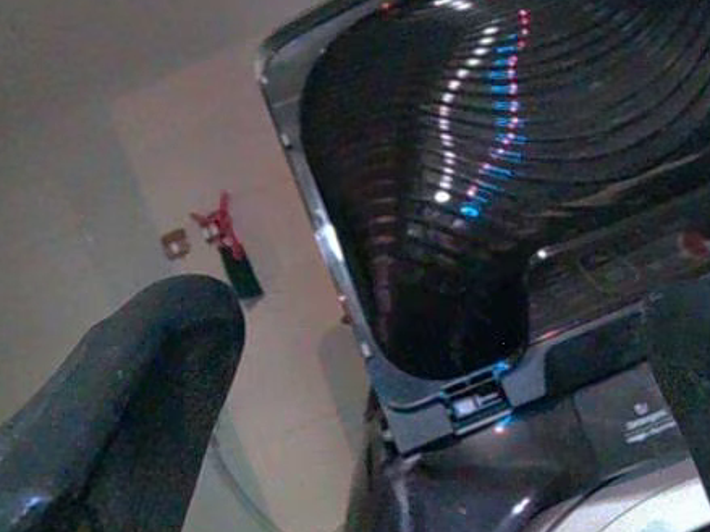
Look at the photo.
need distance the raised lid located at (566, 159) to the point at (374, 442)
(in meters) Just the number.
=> 0.285
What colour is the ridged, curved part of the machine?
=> Black
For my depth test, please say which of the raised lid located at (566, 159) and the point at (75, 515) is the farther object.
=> raised lid located at (566, 159)
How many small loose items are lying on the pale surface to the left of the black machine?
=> Two
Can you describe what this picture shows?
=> A dark gripper finger reaches in beside a glossy black machine with a ridged, curved part, while a few small items lie on a pale surface to the left.
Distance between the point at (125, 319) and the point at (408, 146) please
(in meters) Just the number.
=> 0.490
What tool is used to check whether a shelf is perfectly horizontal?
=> A spirit level
